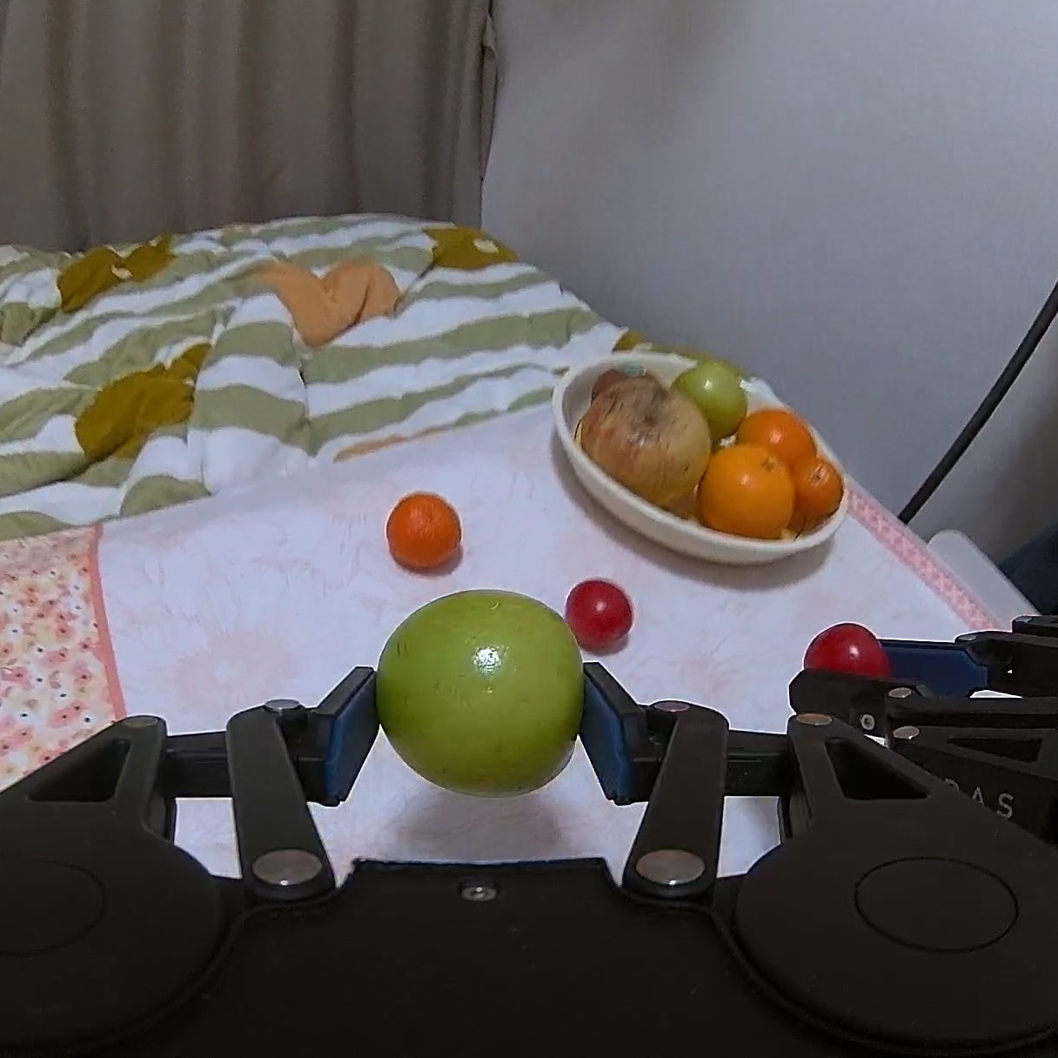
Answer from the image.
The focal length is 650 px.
To crop away whatever lies beyond the tomato at <844, 647>, on the side opposite the tangerine at <424, 525>, which edge of the image would you trim, right or left?

right

Passing an item from the spot of the tomato at <844, 647> to the spot of the tangerine at <424, 525>, which image direction does it move: left or right?

left

